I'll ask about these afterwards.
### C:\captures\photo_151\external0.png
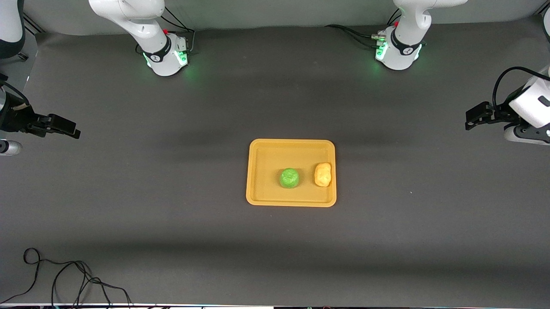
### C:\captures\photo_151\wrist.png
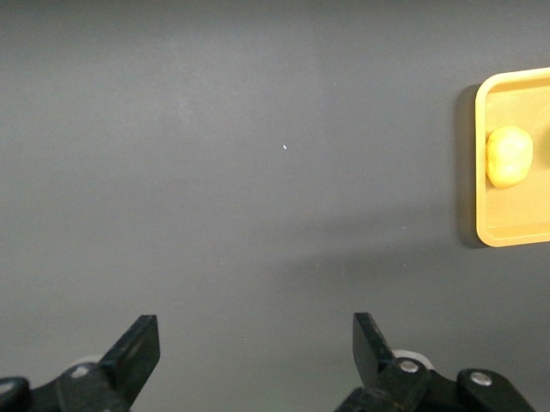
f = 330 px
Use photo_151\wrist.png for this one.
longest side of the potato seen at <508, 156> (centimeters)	9
